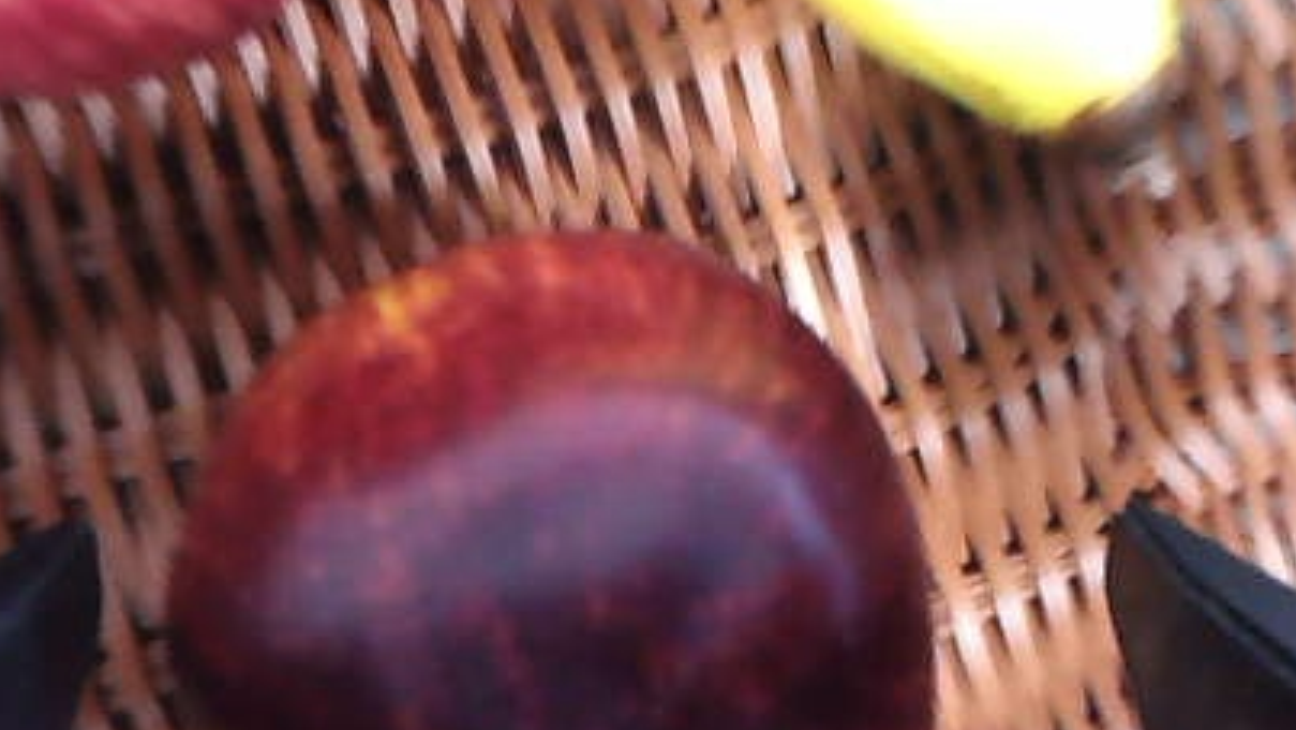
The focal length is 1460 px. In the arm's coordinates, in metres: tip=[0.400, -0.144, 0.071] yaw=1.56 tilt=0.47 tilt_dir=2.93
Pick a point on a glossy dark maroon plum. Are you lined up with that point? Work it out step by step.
Glossy dark maroon plum: pixel (557, 602)
Going straight down, the gripper lands at: (621, 552)
Gap right in the image ≈ -0.007 m
Gap up in the image ≈ 0.000 m
Image right, in the arm's axes = (cos(yaw), sin(yaw)) = (cos(1.56), sin(1.56)) = (0.011, 1.000)
Image up, in the arm's axes = (-sin(yaw), cos(yaw)) = (-1.000, 0.011)
Move = gap right × image right + gap up × image up = -0.007 × (0.011, 1.000) + 0.000 × (-1.000, 0.011) = (0.000, -0.007) m
Goal = tip + move = (0.400, -0.144) + (0.000, -0.007) = (0.400, -0.151) m
Length of the move = √(0.000² + (-0.007)²) = 0.007 m
Lined up (within 0.02 m)? 0.007 < 0.02, so yes
